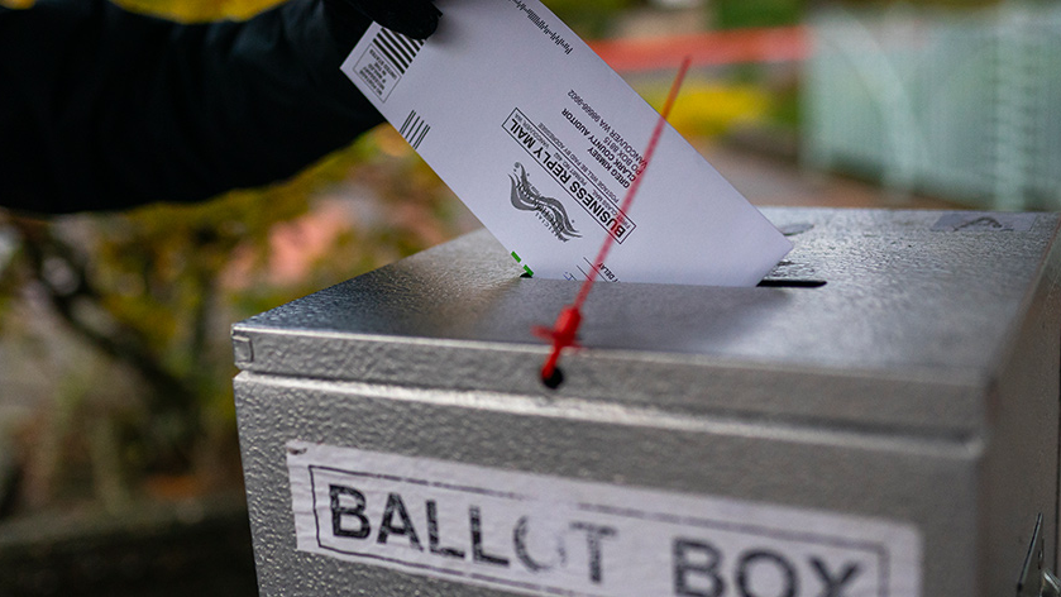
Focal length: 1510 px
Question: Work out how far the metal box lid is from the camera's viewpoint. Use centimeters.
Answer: Approx. 72.3 cm.

